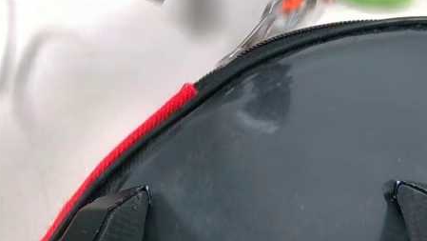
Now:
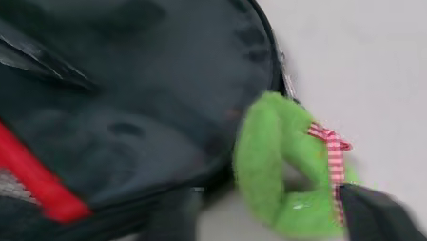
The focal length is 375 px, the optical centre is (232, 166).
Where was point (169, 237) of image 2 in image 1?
on the gripper
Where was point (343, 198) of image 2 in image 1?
on the gripper
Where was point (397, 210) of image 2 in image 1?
on the gripper
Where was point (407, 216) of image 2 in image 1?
on the gripper
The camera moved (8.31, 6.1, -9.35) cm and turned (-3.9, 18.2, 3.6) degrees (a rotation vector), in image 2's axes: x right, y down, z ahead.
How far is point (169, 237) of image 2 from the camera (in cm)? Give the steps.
Same point in image 1: it moves with the camera, so can't triangulate
Depth ≈ 7.5 cm
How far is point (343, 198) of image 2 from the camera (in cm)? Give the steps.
Same point in image 1: it moves with the camera, so can't triangulate
Depth ≈ 9.9 cm
